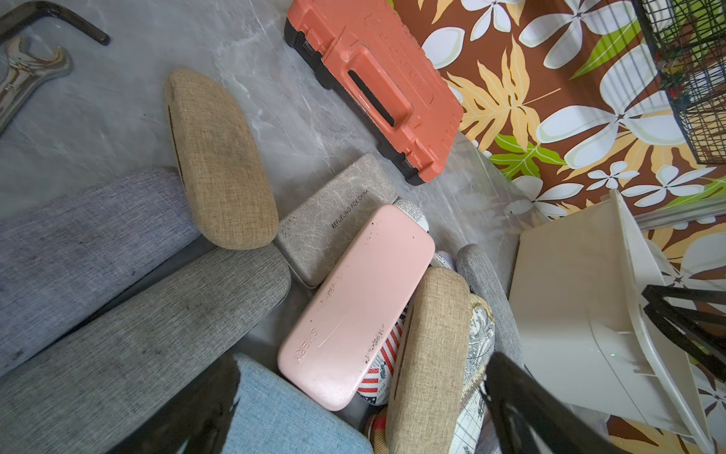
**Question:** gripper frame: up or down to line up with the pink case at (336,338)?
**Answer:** down

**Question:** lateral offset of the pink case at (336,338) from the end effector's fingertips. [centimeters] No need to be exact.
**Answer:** left: 2

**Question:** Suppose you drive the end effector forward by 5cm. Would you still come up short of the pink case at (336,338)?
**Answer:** Yes.

